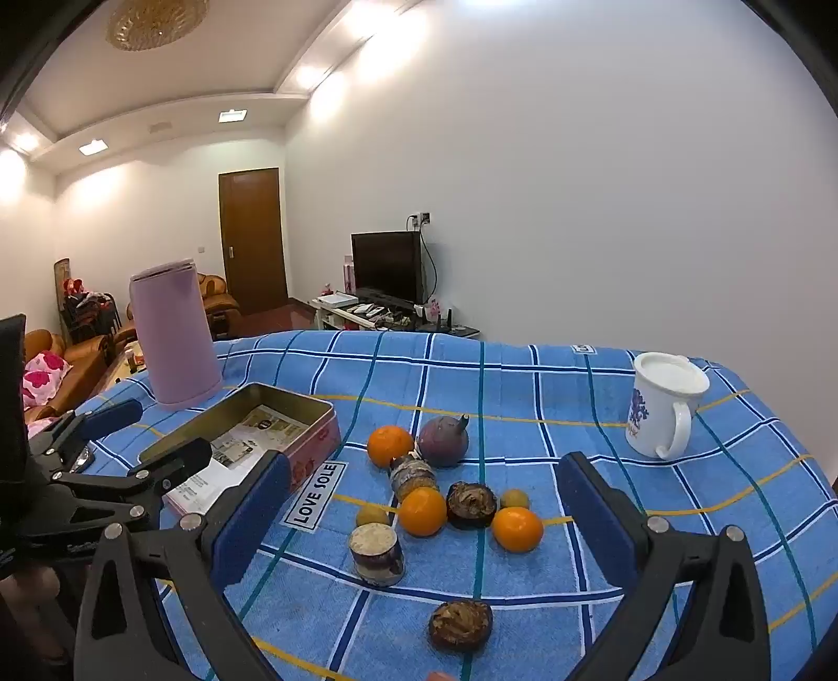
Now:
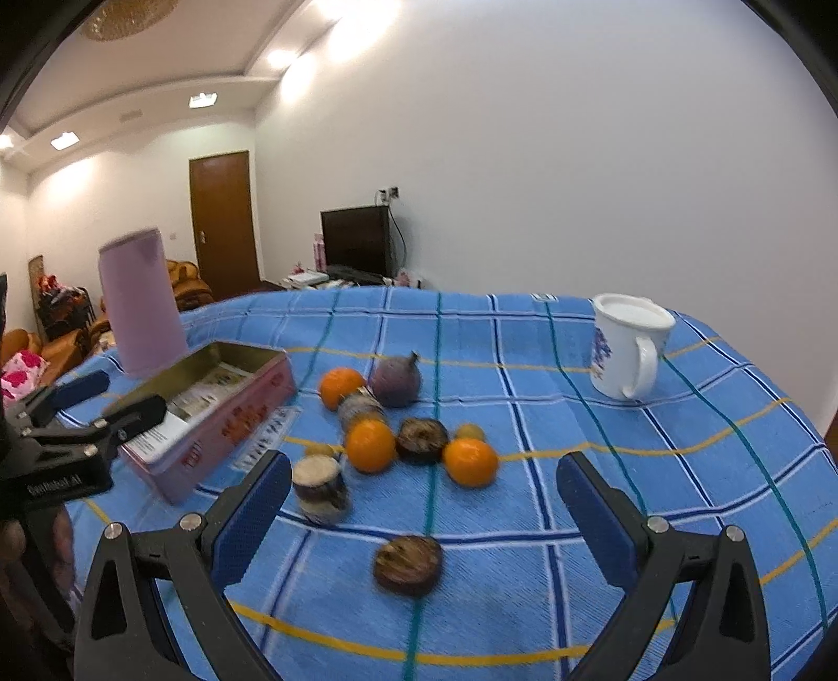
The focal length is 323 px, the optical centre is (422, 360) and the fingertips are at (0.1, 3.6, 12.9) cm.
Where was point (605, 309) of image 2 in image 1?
[645, 372]
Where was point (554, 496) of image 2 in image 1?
[589, 558]
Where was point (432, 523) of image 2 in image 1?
[480, 586]
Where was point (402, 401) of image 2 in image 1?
[450, 461]
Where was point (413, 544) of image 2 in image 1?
[467, 609]
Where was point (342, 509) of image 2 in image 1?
[398, 574]
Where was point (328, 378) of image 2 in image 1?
[376, 436]
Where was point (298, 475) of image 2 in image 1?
[357, 544]
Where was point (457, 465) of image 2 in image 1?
[505, 534]
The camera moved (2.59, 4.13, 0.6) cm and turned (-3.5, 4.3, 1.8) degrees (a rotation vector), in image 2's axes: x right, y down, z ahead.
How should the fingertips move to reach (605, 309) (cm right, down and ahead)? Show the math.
Match in image 1: (645, 372)
Lens distortion: too large to triangulate
Depth by eye ≈ 29.6 cm
Right of the camera ≈ 19.1 cm
Down from the camera ≈ -5.4 cm
Offset = (right, down, depth) − fingertips = (19.1, -5.4, 29.6) − (0.1, 3.6, 12.9) = (19.0, -9.0, 16.7) cm
Between the fingers? no
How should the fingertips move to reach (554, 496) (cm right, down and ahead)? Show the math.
Match in image 1: (589, 558)
Lens distortion: too large to triangulate
Depth by eye ≈ 20.0 cm
Right of the camera ≈ 9.4 cm
Down from the camera ≈ 9.6 cm
Offset = (right, down, depth) − fingertips = (9.4, 9.6, 20.0) − (0.1, 3.6, 12.9) = (9.3, 6.0, 7.1) cm
Between the fingers? no
